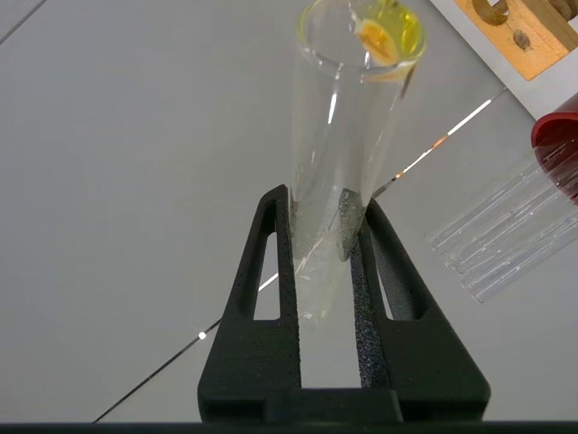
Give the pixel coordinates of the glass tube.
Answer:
(350, 121)

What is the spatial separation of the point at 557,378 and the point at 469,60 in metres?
0.332

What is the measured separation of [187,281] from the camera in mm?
418

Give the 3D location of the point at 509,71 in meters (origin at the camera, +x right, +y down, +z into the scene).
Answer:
(0.208, -0.137, 0.364)

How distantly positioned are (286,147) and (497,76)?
223 millimetres

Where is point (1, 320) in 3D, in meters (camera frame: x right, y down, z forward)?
(-0.324, 0.116, 0.431)

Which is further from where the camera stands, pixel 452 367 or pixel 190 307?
pixel 190 307

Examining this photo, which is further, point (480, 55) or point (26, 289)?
point (26, 289)

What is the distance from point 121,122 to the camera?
16.37 inches

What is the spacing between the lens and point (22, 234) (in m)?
0.427

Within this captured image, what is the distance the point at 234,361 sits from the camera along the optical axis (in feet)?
0.240

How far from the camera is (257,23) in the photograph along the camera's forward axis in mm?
401

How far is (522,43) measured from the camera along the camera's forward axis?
7.40 inches

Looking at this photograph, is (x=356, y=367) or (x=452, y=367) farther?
(x=356, y=367)

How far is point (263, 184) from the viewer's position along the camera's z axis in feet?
1.337

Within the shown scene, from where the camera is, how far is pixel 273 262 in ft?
1.351

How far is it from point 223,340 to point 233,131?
352 millimetres

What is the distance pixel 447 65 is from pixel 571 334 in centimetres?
29.7
